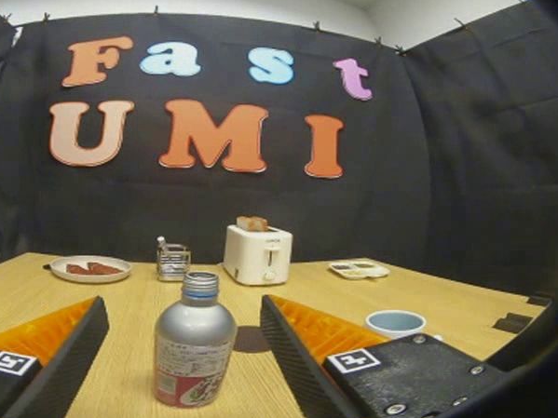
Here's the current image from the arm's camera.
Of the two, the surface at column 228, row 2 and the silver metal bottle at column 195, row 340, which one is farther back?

The surface at column 228, row 2.

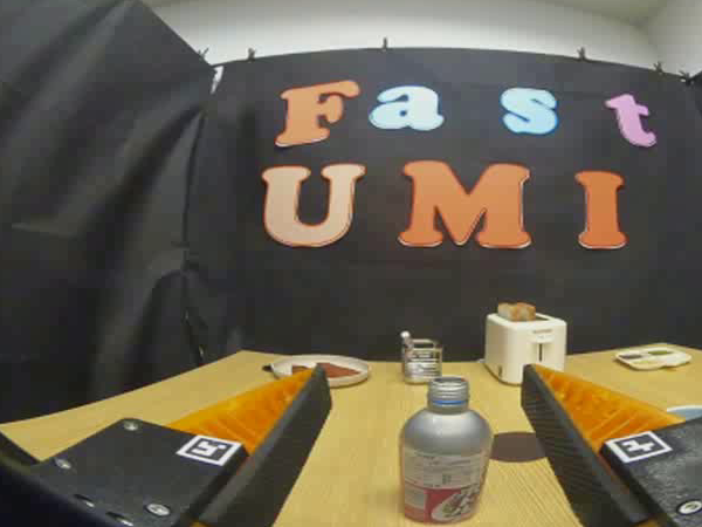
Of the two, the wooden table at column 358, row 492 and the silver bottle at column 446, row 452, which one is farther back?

The wooden table.

